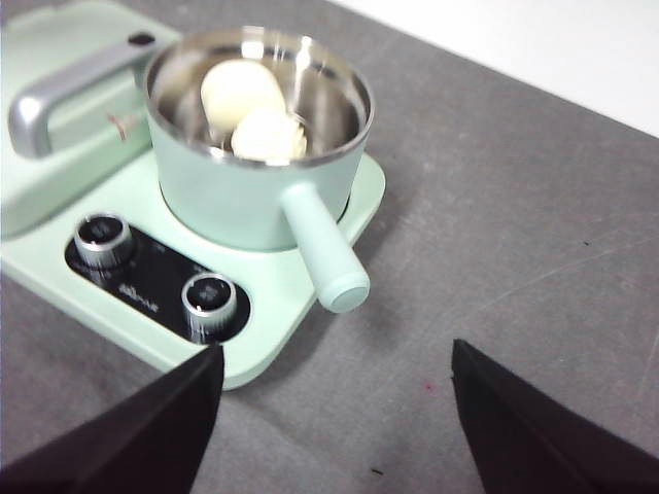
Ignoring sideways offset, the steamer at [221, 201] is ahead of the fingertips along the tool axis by 19.0 cm.
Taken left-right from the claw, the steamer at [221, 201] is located 7.7 cm left.
